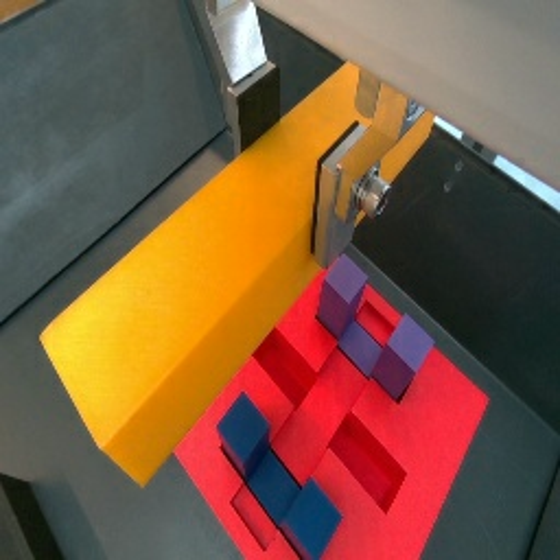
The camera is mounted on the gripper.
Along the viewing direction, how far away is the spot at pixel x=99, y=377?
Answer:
93 millimeters.
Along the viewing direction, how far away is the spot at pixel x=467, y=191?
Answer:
335 millimeters.
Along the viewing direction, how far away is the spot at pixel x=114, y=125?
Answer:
461 millimeters.
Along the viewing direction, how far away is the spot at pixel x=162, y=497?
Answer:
338 millimeters.
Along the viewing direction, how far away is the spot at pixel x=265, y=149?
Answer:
138 millimeters.
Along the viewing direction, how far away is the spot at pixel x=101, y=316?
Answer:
102 millimeters.
